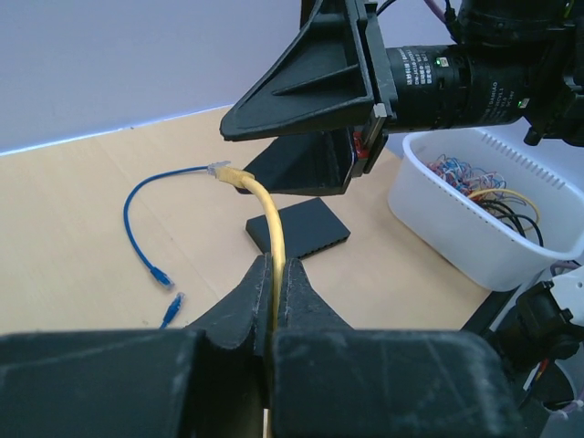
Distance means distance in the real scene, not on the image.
The point at (82,179) and the point at (83,202) sit about 5.4cm from each other.
The camera sees the point at (82,179) at a depth of 60.2cm.
Of the two, the point at (83,202) and the point at (398,52), the one nearest the camera is the point at (398,52).
In this image, the depth of the point at (195,62) is roughly 74.3cm.
Between the point at (248,366) and the point at (529,385), the more distant from the lens is the point at (529,385).
The point at (142,234) appears at a camera distance of 55.7cm.
The point at (529,385) and the point at (142,234) are 63.8cm apart.
Going straight from the point at (248,366) to the point at (398,52) covers 21.1cm.
